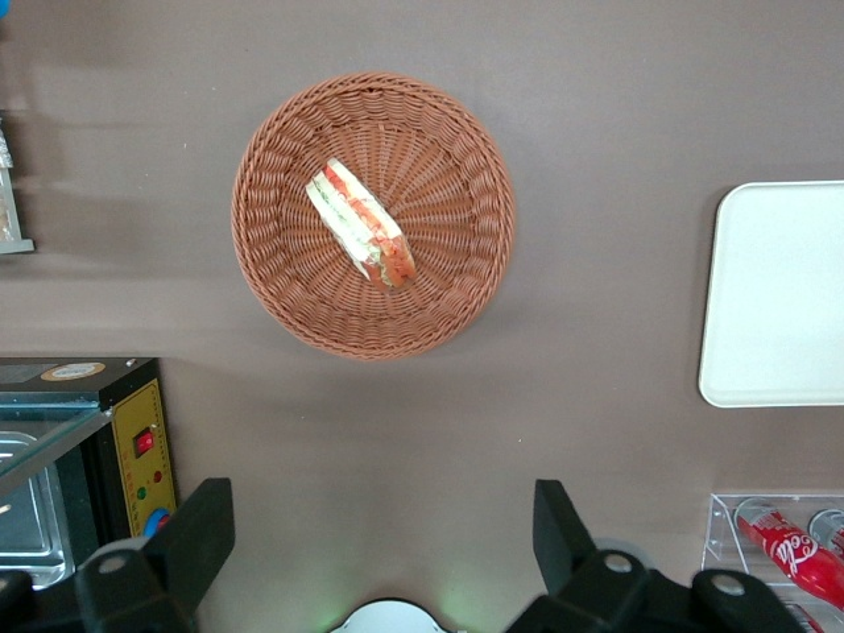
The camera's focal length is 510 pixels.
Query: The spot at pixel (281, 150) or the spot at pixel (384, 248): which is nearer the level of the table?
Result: The spot at pixel (281, 150).
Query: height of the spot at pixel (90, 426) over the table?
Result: 14.1 centimetres.
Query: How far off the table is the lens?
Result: 59.3 centimetres.
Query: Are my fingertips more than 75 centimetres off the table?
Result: No.
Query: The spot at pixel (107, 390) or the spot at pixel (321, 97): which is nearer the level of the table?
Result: The spot at pixel (321, 97).
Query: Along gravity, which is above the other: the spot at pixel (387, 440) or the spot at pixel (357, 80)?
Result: The spot at pixel (357, 80).
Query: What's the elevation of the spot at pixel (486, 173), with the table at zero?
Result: 4.1 centimetres.
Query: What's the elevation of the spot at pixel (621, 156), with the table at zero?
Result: 0.0 centimetres.
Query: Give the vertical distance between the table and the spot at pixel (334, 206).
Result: 7.6 centimetres.
